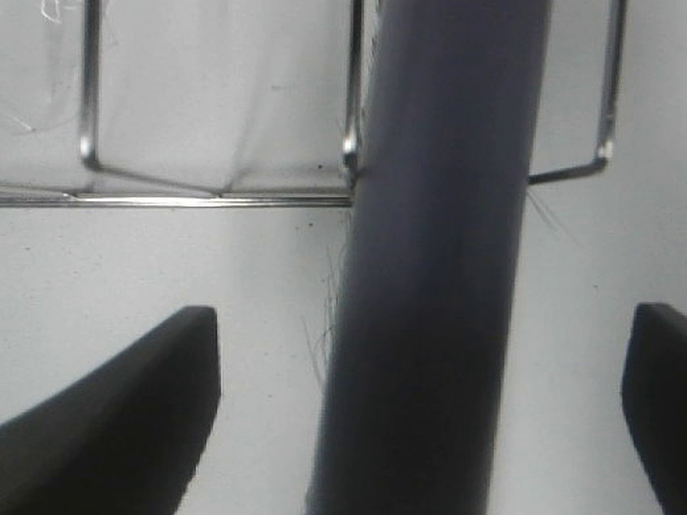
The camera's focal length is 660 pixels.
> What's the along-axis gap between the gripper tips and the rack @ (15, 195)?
3.3 inches from the fingertips.
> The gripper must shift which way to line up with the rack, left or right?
Left, judging by the image.
